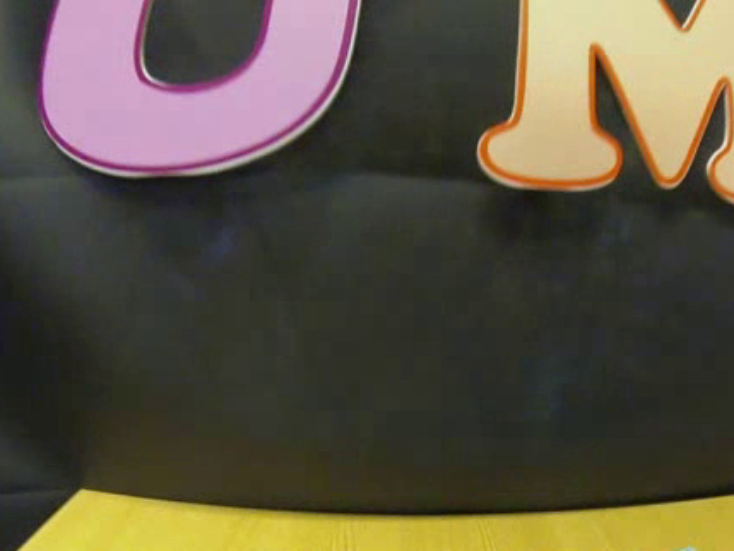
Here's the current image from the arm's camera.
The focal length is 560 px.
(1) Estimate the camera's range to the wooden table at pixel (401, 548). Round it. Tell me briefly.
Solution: Close to 38 cm.
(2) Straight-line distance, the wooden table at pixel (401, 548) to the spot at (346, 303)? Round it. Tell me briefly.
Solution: Around 22 cm.
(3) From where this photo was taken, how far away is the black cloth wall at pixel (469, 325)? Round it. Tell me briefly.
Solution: Somewhere near 39 cm.
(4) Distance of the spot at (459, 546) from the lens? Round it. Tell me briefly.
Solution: About 38 cm from the camera.
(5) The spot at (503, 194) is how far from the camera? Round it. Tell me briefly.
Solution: 37 cm, roughly.
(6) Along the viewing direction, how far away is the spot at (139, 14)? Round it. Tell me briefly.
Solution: Roughly 37 cm.
